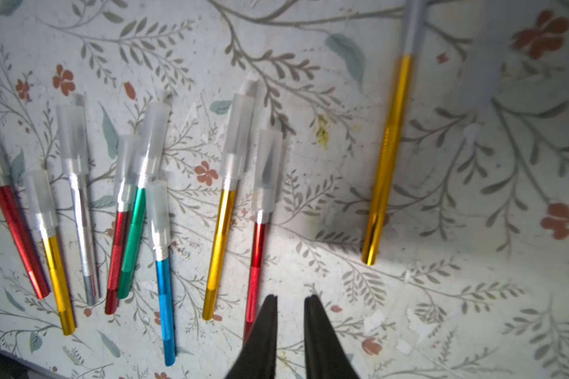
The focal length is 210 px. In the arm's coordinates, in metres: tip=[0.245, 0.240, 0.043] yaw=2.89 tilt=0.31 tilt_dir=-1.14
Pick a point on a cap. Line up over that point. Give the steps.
Cap: at (70, 113)
Spot straight below the gripper: (307, 262)
Error right in the image ≈ -0.141 m
Error up in the image ≈ 0.080 m
Image right, in the arm's axes = (cos(yaw), sin(yaw)) = (cos(2.89), sin(2.89)) = (-0.969, 0.249)
Image up, in the arm's axes = (-sin(yaw), cos(yaw)) = (-0.249, -0.969)
Move = error right × image right + error up × image up = -0.141 × (-0.969, 0.249) + 0.080 × (-0.249, -0.969) = (0.117, -0.113) m
Goal = tip + move = (0.245, 0.240) + (0.117, -0.113) = (0.362, 0.127) m
Length of the move = √(0.117² + (-0.113)²) = 0.163 m
Lined up already (within 0.02 m)? 0.163 ≥ 0.02, so no
